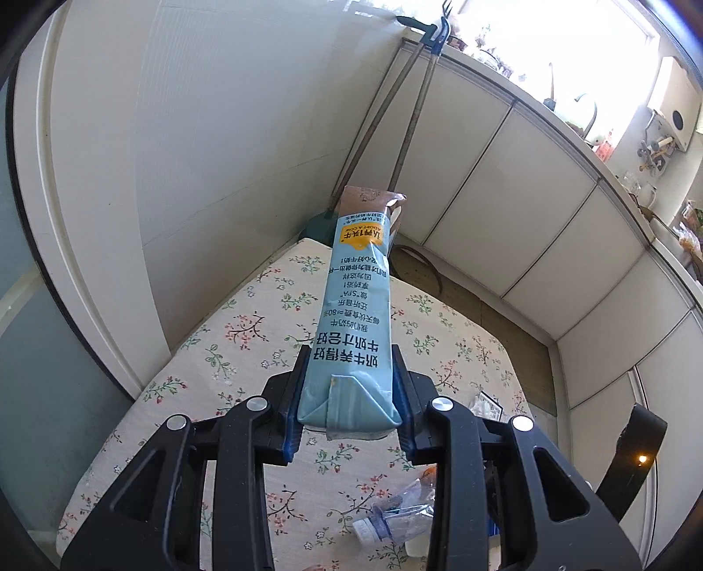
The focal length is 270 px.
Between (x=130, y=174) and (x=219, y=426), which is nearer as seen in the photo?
(x=219, y=426)

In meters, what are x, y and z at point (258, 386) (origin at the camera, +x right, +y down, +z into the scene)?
(-0.103, 0.109, 0.275)

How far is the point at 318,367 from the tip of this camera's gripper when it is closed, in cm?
4.7

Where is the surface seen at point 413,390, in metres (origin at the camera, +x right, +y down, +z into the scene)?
(0.020, 0.034, 0.083)

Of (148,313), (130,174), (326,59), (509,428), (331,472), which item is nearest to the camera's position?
(509,428)

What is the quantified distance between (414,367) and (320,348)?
30.8 centimetres

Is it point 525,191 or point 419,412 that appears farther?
point 525,191

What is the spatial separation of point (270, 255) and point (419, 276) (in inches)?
21.58

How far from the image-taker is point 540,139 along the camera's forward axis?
0.607m

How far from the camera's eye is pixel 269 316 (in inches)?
13.48

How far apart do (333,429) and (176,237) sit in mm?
398

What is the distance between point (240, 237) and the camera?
53.7cm

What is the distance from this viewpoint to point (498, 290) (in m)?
0.983

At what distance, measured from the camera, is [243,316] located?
0.325 m

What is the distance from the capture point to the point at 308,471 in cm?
23.1

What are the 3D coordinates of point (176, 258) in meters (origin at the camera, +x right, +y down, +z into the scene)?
(-0.281, -0.047, 0.370)

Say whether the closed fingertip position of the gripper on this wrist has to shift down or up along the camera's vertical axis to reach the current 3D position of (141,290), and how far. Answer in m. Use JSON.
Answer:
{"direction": "up", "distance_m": 0.032}

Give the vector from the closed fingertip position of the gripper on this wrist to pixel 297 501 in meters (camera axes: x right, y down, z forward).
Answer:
(-0.053, 0.178, 0.074)

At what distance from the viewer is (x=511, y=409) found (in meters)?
0.388

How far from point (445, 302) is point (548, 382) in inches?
24.68

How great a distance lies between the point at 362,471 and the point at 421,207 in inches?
33.47

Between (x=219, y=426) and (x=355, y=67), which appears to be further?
(x=355, y=67)

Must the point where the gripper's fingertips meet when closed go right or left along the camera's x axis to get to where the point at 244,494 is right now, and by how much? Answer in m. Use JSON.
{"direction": "left", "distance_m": 0.022}

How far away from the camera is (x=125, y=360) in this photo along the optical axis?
18.3 centimetres

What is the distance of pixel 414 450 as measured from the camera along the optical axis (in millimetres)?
62

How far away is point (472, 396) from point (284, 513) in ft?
1.033

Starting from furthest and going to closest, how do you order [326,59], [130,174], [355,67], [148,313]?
[355,67]
[326,59]
[148,313]
[130,174]
